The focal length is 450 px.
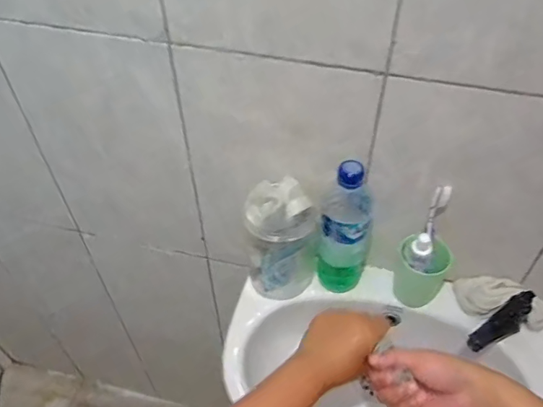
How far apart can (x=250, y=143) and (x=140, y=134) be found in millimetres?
170

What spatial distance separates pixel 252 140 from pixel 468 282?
377 millimetres

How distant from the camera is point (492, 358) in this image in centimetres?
59.4

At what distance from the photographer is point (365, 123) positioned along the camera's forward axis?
1.685 ft

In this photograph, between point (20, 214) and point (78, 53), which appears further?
point (20, 214)

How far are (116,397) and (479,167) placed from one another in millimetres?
1254

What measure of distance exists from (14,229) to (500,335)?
2.913ft

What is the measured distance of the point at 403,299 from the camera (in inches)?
25.71

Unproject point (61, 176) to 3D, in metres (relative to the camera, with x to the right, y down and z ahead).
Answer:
(-0.341, -0.044, 0.757)

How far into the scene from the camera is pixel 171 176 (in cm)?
68.8

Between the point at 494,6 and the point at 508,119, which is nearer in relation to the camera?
the point at 494,6

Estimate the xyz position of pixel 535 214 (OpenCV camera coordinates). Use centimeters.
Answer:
(33.5, 1.4, 54.9)

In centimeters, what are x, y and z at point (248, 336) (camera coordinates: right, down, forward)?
(-3.1, 18.2, 61.8)

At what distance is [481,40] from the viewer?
417 millimetres

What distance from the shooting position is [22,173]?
780mm

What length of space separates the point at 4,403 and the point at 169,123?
4.117ft

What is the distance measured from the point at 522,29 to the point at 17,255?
983 millimetres

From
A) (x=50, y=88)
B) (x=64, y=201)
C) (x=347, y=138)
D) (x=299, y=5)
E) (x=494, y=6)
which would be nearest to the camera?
(x=494, y=6)

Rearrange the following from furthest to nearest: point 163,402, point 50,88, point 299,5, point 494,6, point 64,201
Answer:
point 163,402 → point 64,201 → point 50,88 → point 299,5 → point 494,6

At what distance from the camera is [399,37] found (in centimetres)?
44.4

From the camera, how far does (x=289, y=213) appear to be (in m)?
0.568

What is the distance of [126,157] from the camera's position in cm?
68.8

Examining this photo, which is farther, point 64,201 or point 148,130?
point 64,201
